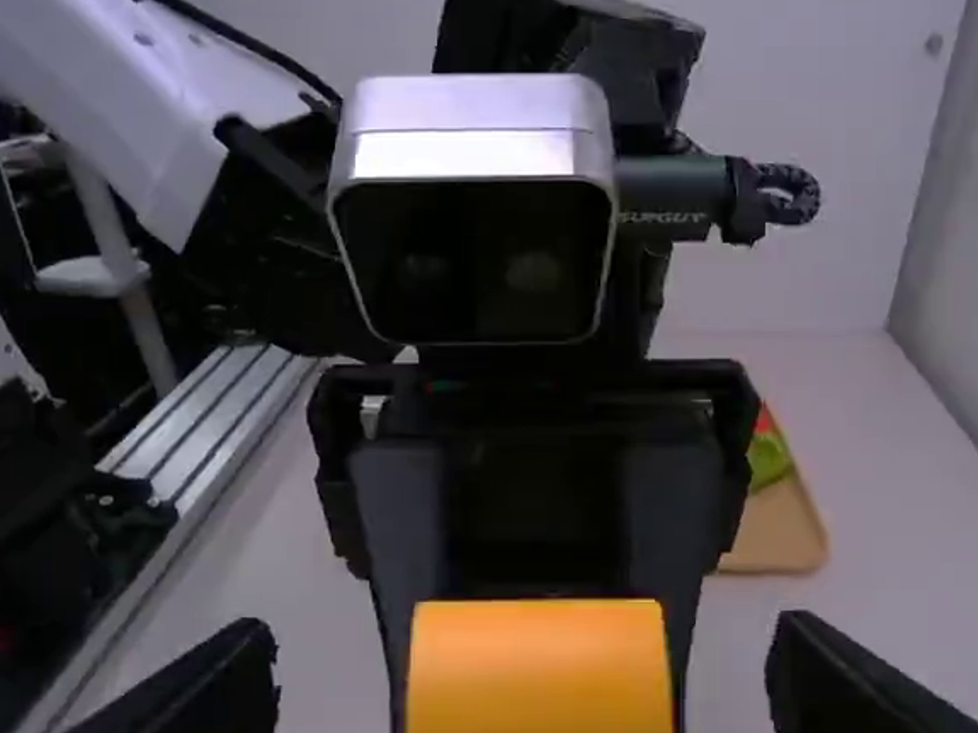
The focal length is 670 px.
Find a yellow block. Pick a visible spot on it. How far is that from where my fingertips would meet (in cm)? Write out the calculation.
Where the fingertips would meet: at (525, 652), depth ≈ 9.5 cm
Yellow block: at (540, 706), depth ≈ 7.7 cm
Forward = object depth − fingertip depth = 7.7 − 9.5 = -1.8 cm
Right of the fingertips ≈ 0.2 cm
Down from the fingertips ≈ 0.0 cm
Distance = √(forward² + right² + down²) = √((-1.8)² + 0.2² + 0.0²) = 1.8 cm
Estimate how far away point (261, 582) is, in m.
0.51
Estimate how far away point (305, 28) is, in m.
0.69
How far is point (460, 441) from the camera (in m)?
0.13
